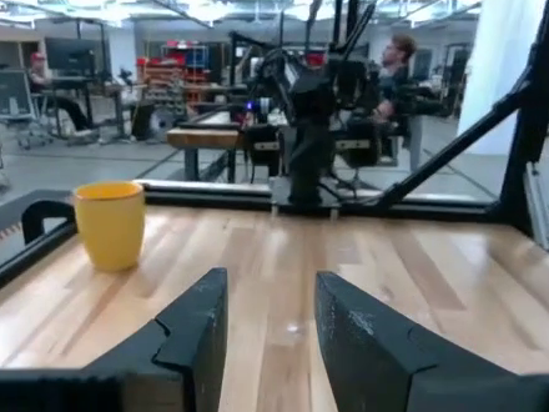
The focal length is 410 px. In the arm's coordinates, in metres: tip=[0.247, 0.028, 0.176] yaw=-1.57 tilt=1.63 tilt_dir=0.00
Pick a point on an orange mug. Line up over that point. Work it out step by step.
Orange mug: at (110, 225)
Spot straight below the gripper: below the image
Gap right in the image ≈ -0.168 m
Gap up in the image ≈ 0.373 m
Image right, in the arm's axes = (cos(yaw), sin(yaw)) = (cos(-1.57), sin(-1.57)) = (0.001, -1.000)
Image up, in the arm's axes = (-sin(yaw), cos(yaw)) = (1.000, 0.001)
Move = gap right * image right + gap up * image up = -0.168 * (0.001, -1.000) + 0.373 * (1.000, 0.001) = (0.373, 0.168) m
Target = tip + move = (0.247, 0.028) + (0.373, 0.168) = (0.620, 0.196) m
Length of the move = sqrt(0.373^2 + 0.168^2) = 0.409 m
Lined up to begin with (within 0.02 m)? 0.409 >= 0.02, so no
